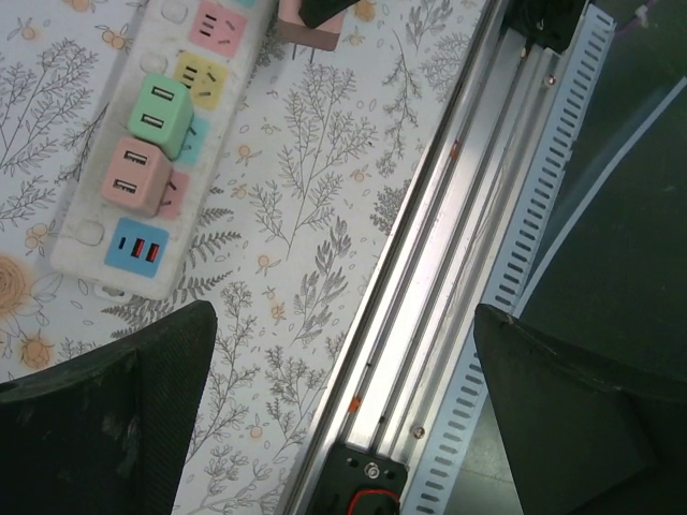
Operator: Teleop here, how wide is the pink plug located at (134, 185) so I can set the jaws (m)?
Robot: Approximately 0.036 m
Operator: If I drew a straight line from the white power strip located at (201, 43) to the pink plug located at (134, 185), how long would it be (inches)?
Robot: Approximately 4.9 in
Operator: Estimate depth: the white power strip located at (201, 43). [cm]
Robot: Approximately 29.9 cm
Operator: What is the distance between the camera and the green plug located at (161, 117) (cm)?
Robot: Approximately 24.9 cm
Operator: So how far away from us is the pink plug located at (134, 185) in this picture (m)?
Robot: Approximately 0.246 m
